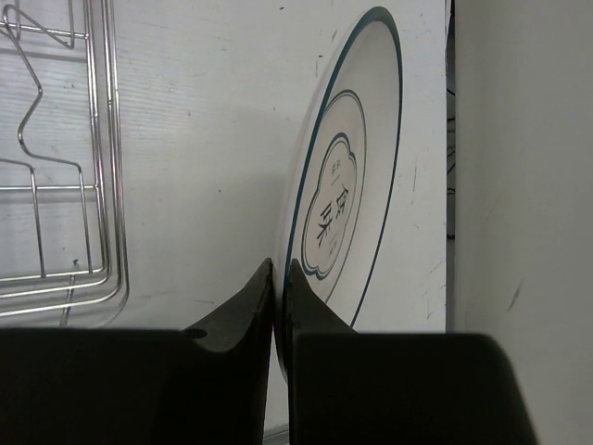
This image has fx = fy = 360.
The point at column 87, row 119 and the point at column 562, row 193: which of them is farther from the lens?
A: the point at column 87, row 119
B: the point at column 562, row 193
B: the point at column 562, row 193
